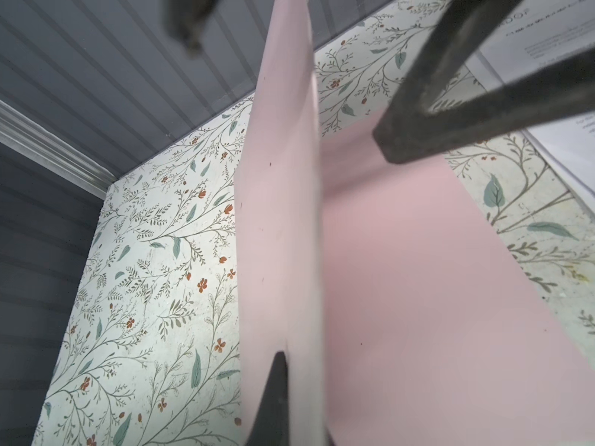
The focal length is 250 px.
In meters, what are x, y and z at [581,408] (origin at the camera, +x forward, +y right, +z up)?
(0.153, 0.166, -0.102)

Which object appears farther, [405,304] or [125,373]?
[125,373]

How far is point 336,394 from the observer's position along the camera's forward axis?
20.4 centimetres

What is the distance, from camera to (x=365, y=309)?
0.224 m

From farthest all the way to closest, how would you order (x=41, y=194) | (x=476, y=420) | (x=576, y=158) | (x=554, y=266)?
(x=41, y=194)
(x=576, y=158)
(x=554, y=266)
(x=476, y=420)

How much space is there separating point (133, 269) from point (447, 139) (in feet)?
1.487

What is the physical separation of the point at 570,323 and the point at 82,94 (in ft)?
2.358

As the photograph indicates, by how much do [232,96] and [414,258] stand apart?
474 mm

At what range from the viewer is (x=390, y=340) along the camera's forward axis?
0.676ft

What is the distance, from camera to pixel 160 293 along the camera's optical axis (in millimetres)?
343

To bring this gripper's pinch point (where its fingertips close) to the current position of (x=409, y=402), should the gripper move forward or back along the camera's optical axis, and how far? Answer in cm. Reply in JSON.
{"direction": "forward", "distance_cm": 9.1}

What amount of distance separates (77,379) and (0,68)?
0.495 metres

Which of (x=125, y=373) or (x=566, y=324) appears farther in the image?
(x=125, y=373)

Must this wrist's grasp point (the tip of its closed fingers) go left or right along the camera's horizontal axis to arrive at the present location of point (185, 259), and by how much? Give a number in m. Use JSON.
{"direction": "left", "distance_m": 0.156}

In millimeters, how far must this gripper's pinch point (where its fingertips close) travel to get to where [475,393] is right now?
158

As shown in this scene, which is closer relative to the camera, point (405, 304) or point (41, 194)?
point (405, 304)

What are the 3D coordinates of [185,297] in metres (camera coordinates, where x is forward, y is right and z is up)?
(0.321, -0.147, -0.091)

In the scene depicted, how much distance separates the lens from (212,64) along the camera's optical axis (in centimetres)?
47.1

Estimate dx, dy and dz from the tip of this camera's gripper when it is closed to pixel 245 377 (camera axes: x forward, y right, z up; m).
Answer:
(0.140, -0.045, -0.085)

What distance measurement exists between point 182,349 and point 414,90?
0.323 meters

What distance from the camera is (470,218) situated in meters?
0.223

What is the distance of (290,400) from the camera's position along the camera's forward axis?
7.0 cm

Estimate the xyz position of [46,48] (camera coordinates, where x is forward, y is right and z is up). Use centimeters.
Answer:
(39.8, -41.6, 27.1)

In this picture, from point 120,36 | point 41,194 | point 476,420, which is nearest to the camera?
point 476,420

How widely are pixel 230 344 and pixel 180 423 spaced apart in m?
0.085

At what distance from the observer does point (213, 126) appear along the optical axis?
0.483 meters

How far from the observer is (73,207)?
526 mm
